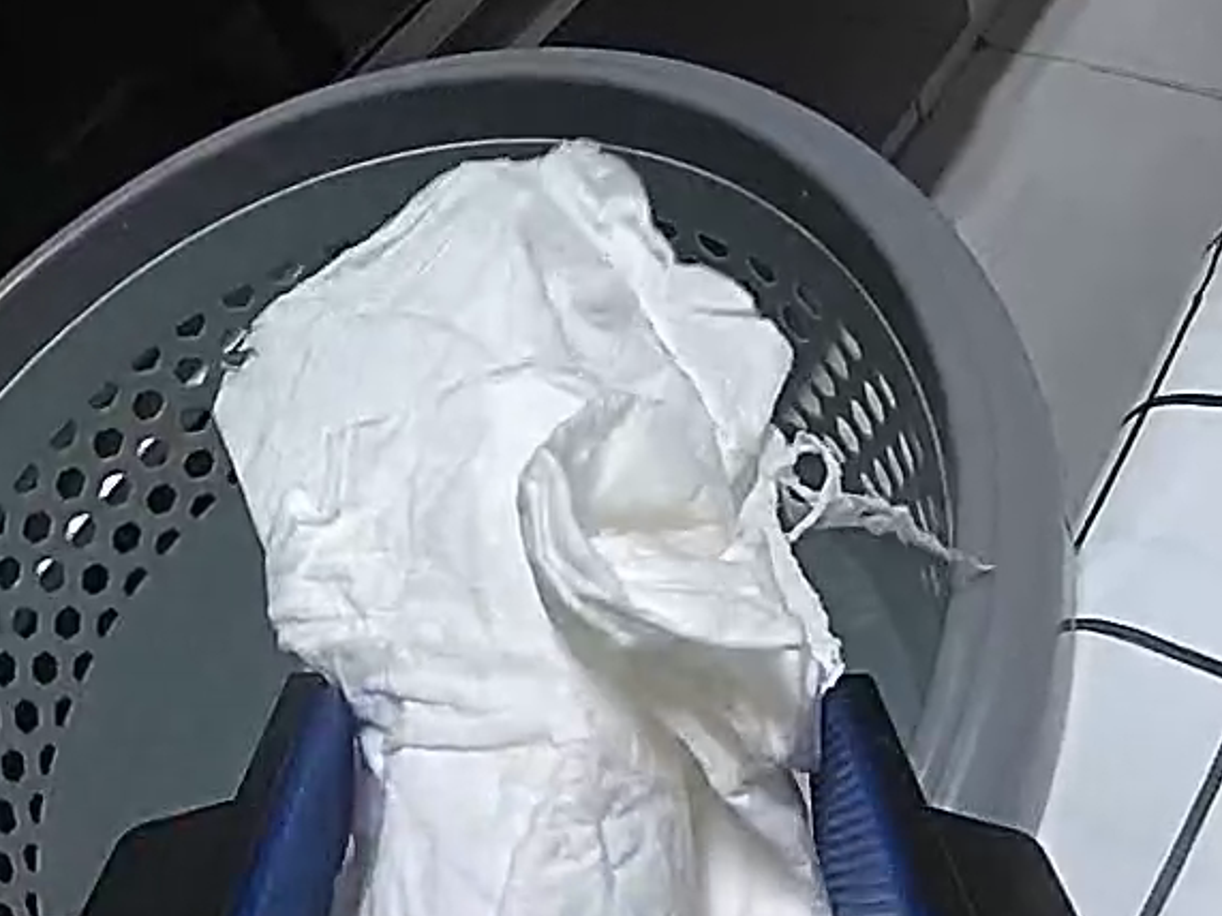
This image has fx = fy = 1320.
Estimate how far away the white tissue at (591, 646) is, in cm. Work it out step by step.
Physical span ≈ 4.5 cm
Endpoints: (332, 681), (824, 615)
Span in pixels = sqrt((824 - 332)^2 + (681 - 615)^2) = 496 px
Depth = focal length * physical span / span in pixels = 1320 * 4.5 / 496 = 12.0 cm
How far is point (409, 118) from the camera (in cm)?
29.8
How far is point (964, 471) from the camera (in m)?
0.181
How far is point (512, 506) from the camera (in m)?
0.117
